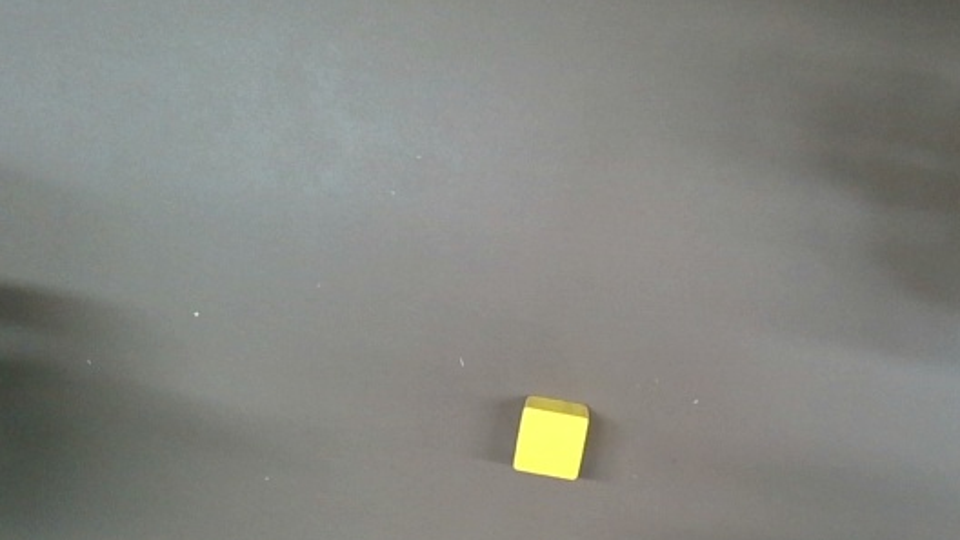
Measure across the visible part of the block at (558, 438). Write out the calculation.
Physical size ≈ 5.3 cm
Edges: (516, 432), (586, 443)
Size in the image = √((586 − 516)² + (443 − 432)²) = 71 px
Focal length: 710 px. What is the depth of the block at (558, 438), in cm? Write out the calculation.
Distance from the camera = focal length × physical size / size in the image = 710 × 5.3 / 71 = 53.0 cm
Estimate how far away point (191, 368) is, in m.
0.58
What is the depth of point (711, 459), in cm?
57.9
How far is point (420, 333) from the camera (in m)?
0.57
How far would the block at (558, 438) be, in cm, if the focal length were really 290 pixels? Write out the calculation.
Distance from the camera = focal length × physical size / size in the image = 290 × 5.3 / 71 = 21.6 cm
